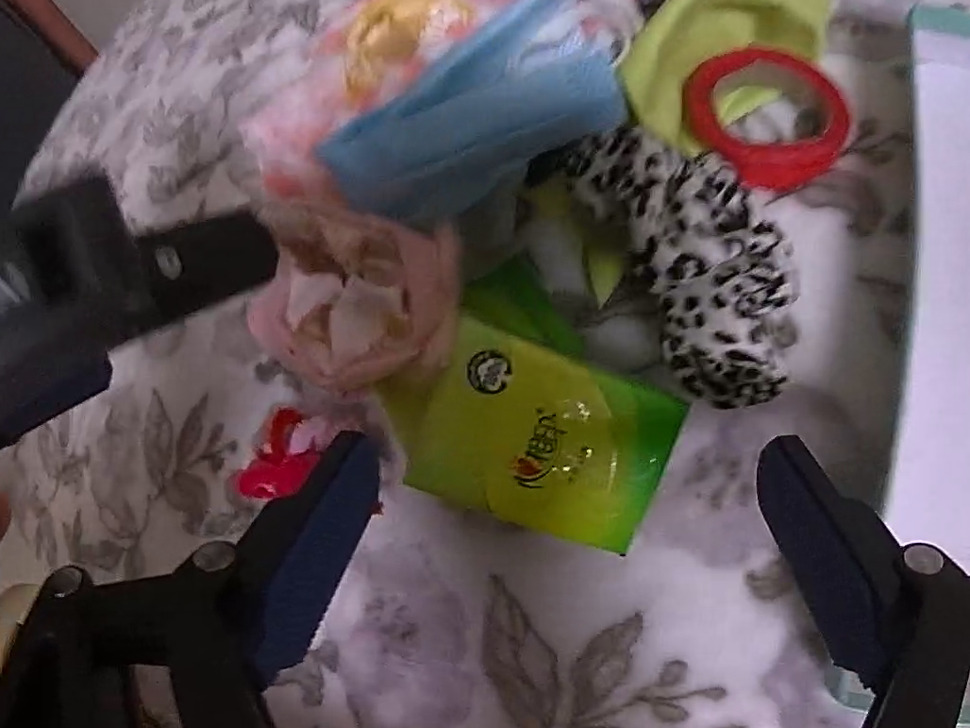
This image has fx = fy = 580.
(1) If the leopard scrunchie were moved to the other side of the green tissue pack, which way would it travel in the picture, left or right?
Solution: Left
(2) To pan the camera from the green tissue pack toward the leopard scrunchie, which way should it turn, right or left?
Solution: Right
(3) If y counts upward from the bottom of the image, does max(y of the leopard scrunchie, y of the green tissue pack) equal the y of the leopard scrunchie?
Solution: Yes
